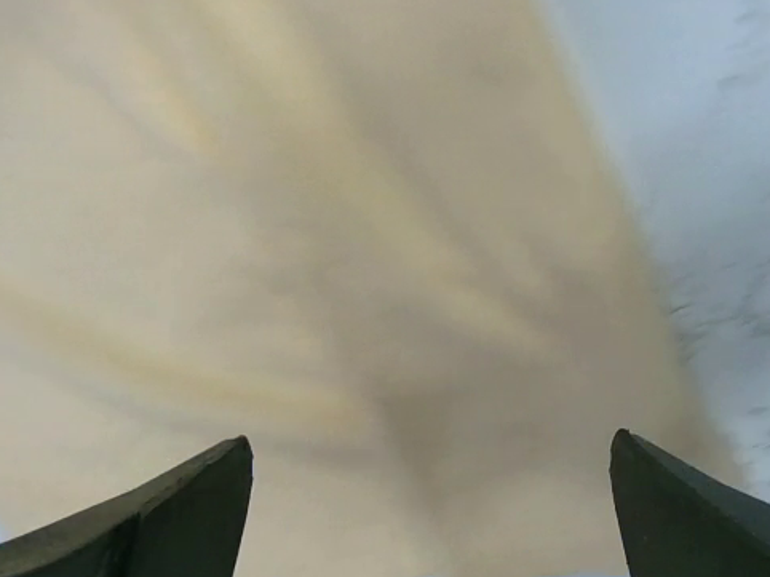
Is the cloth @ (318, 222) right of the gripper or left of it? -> left
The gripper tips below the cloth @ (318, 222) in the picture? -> yes
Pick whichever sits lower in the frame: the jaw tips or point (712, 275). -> the jaw tips
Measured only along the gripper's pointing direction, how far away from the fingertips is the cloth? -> about 9.9 centimetres
